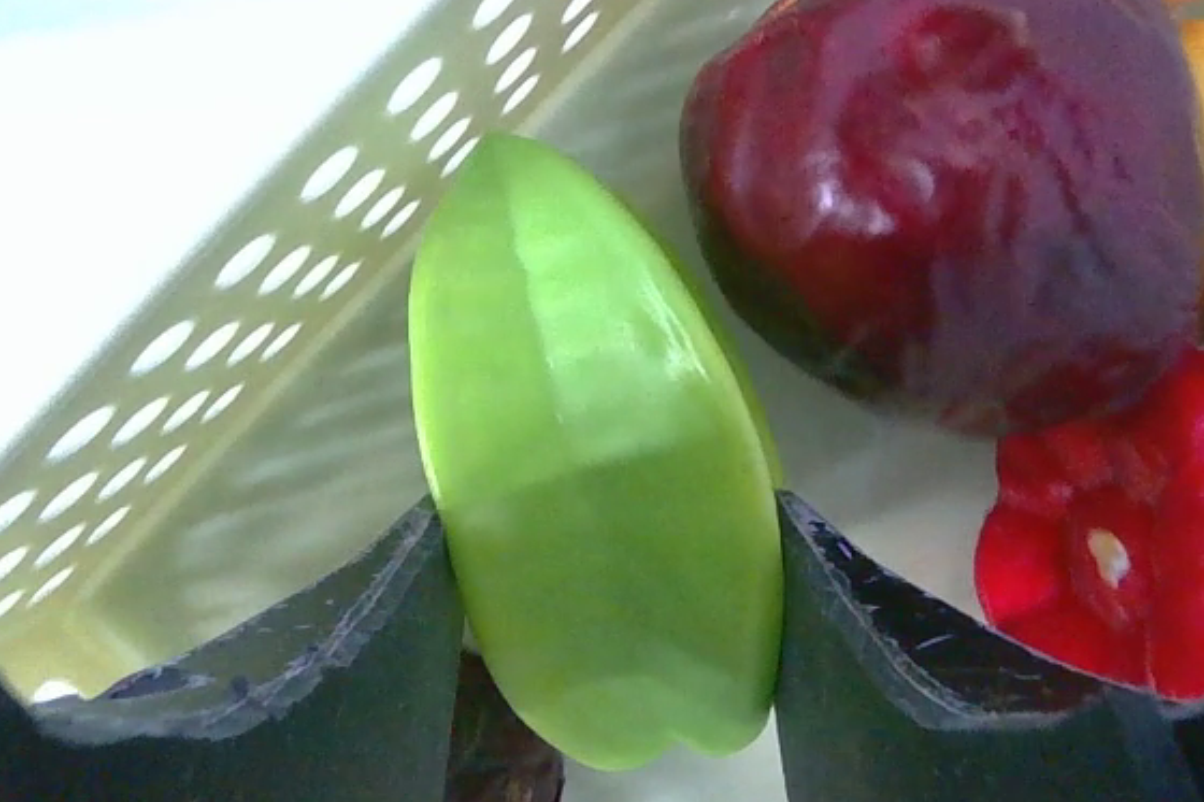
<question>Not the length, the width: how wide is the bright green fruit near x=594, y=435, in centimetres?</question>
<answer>4.4</answer>
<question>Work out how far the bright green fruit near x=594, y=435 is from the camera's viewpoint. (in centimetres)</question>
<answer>11.6</answer>
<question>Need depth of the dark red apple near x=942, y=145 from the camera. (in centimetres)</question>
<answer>11.9</answer>
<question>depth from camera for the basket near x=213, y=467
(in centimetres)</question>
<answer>18.1</answer>
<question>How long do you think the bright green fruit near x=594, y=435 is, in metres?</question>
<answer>0.088</answer>
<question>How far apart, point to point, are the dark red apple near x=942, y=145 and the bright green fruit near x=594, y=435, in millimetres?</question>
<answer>58</answer>
